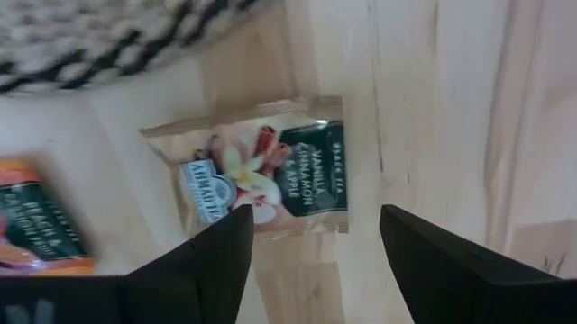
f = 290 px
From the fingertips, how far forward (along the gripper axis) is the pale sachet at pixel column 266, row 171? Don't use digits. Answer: Eighteen millimetres.
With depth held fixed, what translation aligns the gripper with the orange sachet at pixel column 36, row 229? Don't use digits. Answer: Left: one hundred twenty-six millimetres, then down: nineteen millimetres.
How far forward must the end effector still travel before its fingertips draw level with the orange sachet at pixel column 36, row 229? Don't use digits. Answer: Seventeen millimetres.
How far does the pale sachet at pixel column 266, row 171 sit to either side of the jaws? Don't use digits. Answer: Left: twenty millimetres.
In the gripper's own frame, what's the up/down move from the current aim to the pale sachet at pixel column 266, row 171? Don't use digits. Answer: Up: nine millimetres.
